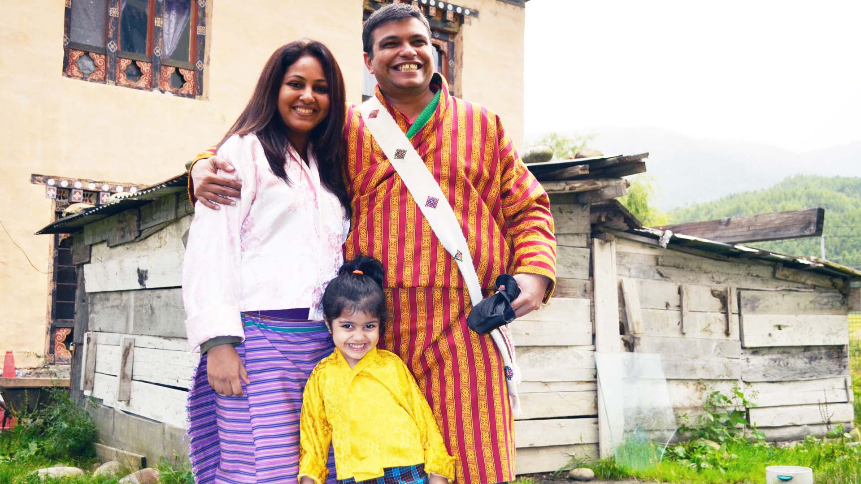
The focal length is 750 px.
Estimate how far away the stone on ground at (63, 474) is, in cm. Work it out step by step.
Opposite edges: (36, 474), (83, 471)
Real size ≈ 34.5 cm
Apparent size = √((83 − 36)² + (474 − 471)²) = 47 px
Depth = focal length × real size ÷ apparent size = 750 × 34.5 ÷ 47 = 550.5 cm
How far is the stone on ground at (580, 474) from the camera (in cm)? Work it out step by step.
Opposite edges: (568, 474), (594, 474)
Real size ≈ 19.6 cm
Apparent size = 594 − 568 = 26 px
Depth = focal length × real size ÷ apparent size = 750 × 19.6 ÷ 26 = 565.4 cm
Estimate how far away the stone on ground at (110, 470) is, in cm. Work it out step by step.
Opposite edges: (94, 470), (124, 471)
Real size ≈ 22.1 cm
Apparent size = √((124 − 94)² + (471 − 470)²) = 30 px
Depth = focal length × real size ÷ apparent size = 750 × 22.1 ÷ 30 = 552.5 cm
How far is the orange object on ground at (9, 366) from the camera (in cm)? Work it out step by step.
Opposite edges: (8, 350), (9, 378)
Real size ≈ 29.0 cm
Apparent size = √((9 − 8)² + (378 − 350)²) = 28 px
Depth = focal length × real size ÷ apparent size = 750 × 29.0 ÷ 28 = 776.8 cm
